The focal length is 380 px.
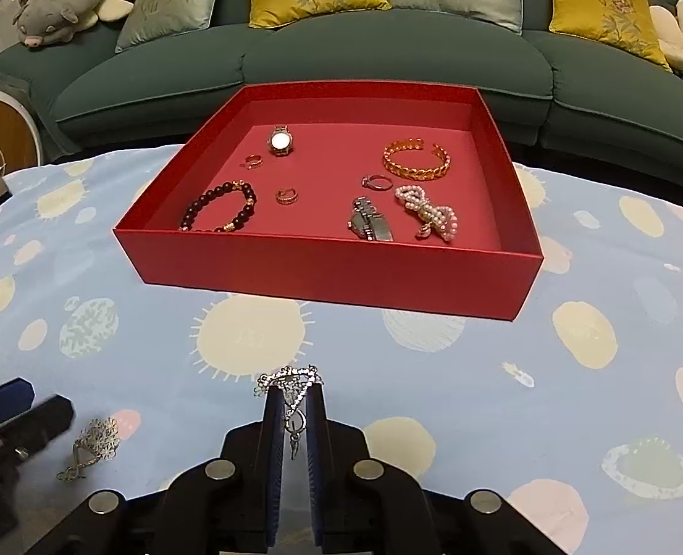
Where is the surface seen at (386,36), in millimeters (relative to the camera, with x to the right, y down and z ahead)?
(120, -550, 743)

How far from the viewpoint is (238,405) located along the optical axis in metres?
0.17

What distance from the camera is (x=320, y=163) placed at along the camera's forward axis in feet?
1.07

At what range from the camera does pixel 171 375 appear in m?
0.19

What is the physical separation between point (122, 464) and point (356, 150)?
30.5 cm

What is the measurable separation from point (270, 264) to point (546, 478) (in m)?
0.18

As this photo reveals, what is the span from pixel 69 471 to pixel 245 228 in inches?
7.90

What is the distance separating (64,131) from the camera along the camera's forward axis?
3.093ft

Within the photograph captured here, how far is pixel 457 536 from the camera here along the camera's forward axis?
2.51 inches

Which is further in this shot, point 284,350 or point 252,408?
point 284,350

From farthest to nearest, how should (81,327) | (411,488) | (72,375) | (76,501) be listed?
(81,327) → (72,375) → (76,501) → (411,488)

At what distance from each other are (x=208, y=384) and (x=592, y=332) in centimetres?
22.2

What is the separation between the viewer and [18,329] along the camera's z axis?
212 millimetres

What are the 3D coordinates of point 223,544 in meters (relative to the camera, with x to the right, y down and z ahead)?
(-0.023, 0.055, 0.062)

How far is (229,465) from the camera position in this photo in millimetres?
76

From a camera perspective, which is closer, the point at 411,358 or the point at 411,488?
the point at 411,488

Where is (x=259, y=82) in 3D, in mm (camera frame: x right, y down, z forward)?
(-175, -452, 779)

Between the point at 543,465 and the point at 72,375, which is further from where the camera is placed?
the point at 72,375

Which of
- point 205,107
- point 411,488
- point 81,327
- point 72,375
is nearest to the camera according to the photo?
point 411,488

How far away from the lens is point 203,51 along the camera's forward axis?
81.3 centimetres

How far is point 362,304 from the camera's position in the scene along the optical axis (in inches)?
8.33

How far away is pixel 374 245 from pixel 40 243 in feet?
1.06

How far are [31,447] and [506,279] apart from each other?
0.23m
